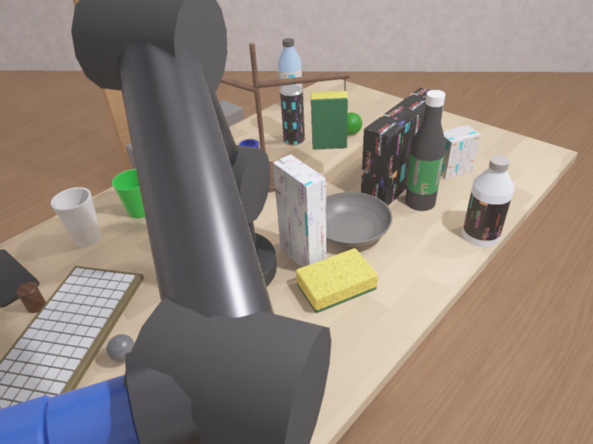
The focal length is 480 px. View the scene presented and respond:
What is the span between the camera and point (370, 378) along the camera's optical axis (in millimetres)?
666

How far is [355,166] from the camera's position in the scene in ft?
3.533

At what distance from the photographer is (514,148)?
43.51 inches

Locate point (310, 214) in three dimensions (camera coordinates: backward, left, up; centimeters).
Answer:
(-74.4, -2.1, 1.1)

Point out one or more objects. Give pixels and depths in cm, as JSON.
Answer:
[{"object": "bottle", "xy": [427, 156], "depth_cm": 86.6}, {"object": "bowl", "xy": [356, 219], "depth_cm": 92.8}, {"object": "keyboard", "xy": [65, 334], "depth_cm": 72.8}, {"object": "cup", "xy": [130, 194], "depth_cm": 92.1}]

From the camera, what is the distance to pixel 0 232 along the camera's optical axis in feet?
8.116

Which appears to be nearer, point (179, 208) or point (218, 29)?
point (179, 208)

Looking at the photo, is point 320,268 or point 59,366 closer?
point 59,366

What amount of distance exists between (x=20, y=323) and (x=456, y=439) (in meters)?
1.337

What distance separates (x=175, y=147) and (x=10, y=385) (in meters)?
0.489

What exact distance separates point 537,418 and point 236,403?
1.614 metres

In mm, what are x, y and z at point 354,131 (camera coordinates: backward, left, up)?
(-1162, -140, 219)

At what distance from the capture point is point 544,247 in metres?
2.202

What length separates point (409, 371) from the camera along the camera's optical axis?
1741mm

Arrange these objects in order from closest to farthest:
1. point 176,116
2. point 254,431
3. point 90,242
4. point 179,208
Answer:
1. point 254,431
2. point 179,208
3. point 176,116
4. point 90,242

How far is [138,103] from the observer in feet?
1.425

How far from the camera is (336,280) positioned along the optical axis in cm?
76.6

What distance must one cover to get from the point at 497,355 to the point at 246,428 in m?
1.702
